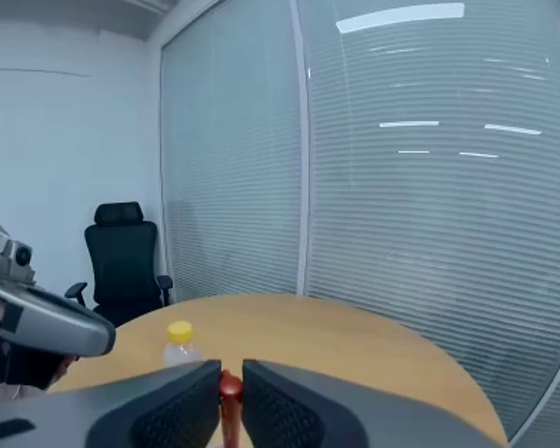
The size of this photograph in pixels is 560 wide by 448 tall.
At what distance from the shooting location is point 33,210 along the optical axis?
0.861 m

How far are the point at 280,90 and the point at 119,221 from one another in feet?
4.432

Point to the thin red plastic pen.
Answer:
(227, 418)

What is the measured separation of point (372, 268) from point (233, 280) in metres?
0.716

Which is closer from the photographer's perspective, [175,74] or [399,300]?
[399,300]

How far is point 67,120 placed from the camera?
101.5 cm

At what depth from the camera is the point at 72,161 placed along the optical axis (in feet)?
3.519

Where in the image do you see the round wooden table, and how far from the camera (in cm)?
[370,347], 54.5 cm

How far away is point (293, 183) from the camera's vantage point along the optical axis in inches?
36.66

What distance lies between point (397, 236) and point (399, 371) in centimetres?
44.4

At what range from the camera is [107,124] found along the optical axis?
126.8 cm

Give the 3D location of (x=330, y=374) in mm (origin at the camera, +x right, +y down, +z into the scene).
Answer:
(131, 338, 433)

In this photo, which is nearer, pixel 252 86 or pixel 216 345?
pixel 216 345

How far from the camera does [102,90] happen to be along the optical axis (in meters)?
1.196

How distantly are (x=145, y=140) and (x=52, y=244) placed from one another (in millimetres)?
1096

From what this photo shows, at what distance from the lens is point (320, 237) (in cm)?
89.2

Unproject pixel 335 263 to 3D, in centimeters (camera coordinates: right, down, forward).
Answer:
(22.3, 15.4, 86.9)

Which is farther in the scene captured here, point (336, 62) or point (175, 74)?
point (175, 74)

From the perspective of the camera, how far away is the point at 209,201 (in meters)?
1.202
